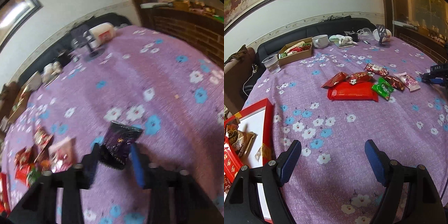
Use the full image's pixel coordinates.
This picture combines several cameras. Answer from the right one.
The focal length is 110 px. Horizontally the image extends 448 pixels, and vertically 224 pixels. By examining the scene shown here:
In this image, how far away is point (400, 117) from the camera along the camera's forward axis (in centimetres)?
18.2

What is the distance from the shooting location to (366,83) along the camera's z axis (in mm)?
237

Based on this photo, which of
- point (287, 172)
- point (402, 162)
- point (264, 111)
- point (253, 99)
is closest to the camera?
point (287, 172)

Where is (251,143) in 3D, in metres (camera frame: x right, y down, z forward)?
(-0.183, 0.068, 0.169)

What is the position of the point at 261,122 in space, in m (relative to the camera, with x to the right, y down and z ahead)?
(-0.173, 0.025, 0.203)

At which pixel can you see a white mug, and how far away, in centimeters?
(320,41), 44.2 centimeters

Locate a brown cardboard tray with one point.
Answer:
(297,51)

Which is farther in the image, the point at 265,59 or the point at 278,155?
the point at 265,59

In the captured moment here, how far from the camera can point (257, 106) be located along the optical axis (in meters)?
0.218

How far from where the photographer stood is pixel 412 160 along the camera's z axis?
0.127 metres

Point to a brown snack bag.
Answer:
[241,138]

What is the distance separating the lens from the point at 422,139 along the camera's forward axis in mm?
144

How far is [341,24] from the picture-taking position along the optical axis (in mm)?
1107

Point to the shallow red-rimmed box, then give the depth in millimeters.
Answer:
(269,112), 202 millimeters

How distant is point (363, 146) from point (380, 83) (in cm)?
14.8

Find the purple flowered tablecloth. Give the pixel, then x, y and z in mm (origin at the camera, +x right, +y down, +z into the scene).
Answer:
[355,124], at (35, 22, 189)

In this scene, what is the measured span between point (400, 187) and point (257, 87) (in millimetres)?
468

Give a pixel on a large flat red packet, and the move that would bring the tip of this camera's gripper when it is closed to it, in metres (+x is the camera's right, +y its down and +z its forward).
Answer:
(352,93), offset (0.040, -0.075, 0.090)

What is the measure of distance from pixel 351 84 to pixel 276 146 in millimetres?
202

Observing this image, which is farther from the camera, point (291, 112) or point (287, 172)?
point (291, 112)

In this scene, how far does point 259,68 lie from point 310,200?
1.653 m

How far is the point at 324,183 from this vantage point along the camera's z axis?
129mm

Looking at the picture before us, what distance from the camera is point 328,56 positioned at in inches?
15.37
